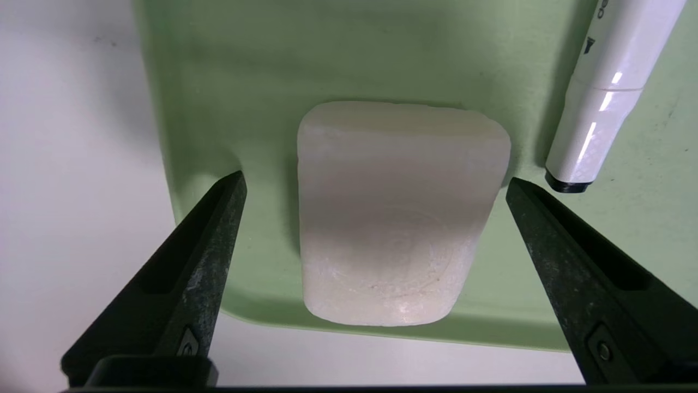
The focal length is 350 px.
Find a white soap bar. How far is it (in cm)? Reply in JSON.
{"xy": [398, 218], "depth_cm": 10.7}
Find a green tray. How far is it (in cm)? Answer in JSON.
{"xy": [382, 49], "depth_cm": 10.3}
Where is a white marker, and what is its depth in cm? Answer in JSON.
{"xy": [605, 97], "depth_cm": 9.6}
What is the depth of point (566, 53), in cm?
10.3
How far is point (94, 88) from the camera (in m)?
0.112
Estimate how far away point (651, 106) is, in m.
0.112
